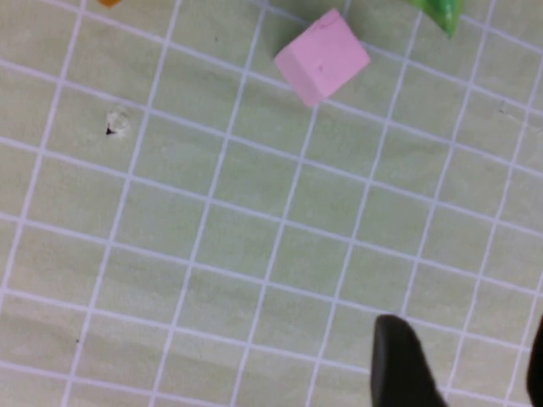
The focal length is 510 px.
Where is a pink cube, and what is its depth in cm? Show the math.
Position in the image: (327, 55)
Edges: (290, 84), (353, 34)
Size in the image = √((353 − 290)² + (84 − 34)²) = 80 px
Real size ≈ 4.6 cm
Distance from the camera = focal length × real size ÷ size in the image = 510 × 4.6 ÷ 80 = 29.3 cm
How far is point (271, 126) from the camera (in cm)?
31.3
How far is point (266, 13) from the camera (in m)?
0.307
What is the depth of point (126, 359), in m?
0.303
